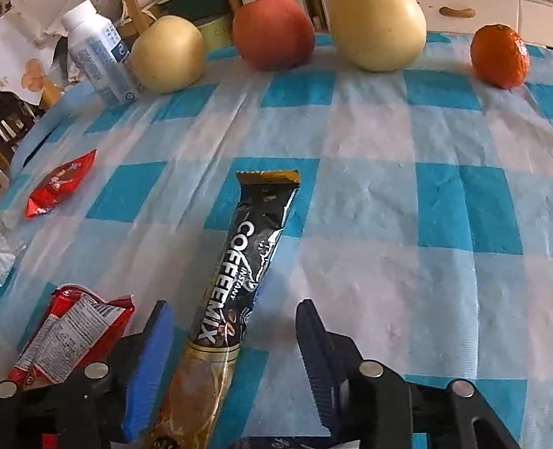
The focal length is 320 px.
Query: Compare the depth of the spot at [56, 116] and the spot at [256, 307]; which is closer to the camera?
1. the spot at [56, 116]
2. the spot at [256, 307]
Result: 2. the spot at [256, 307]
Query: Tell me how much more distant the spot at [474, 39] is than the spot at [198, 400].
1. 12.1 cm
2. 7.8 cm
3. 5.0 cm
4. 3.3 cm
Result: 2. 7.8 cm
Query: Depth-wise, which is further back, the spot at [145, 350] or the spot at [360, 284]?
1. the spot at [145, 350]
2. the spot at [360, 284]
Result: 2. the spot at [360, 284]
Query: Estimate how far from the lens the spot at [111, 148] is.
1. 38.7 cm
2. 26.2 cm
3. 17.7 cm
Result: 2. 26.2 cm
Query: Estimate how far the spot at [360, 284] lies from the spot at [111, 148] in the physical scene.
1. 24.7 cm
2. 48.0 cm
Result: 1. 24.7 cm
